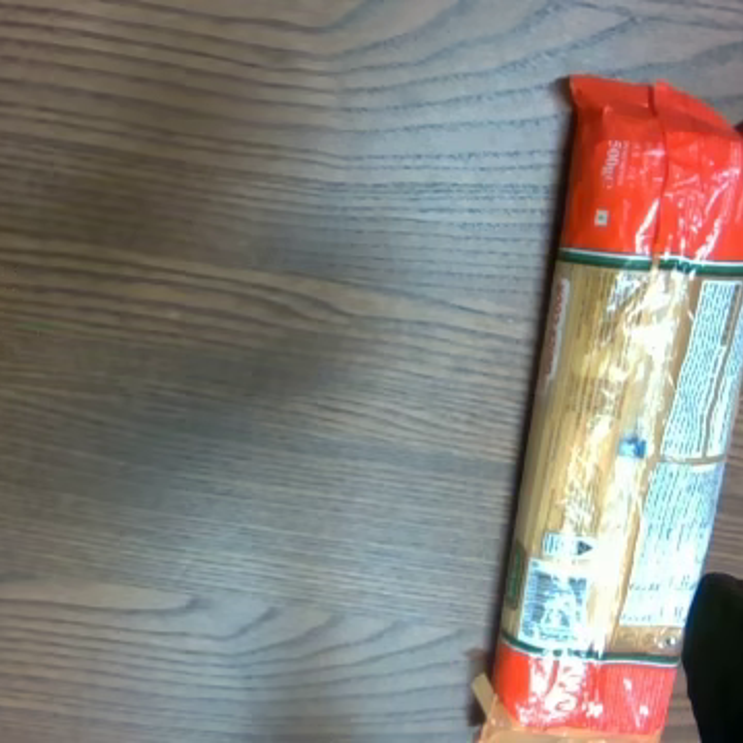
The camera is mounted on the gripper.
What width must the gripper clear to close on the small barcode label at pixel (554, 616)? Just about 2.7 cm.
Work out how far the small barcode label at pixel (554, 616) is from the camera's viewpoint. 30.0 cm.
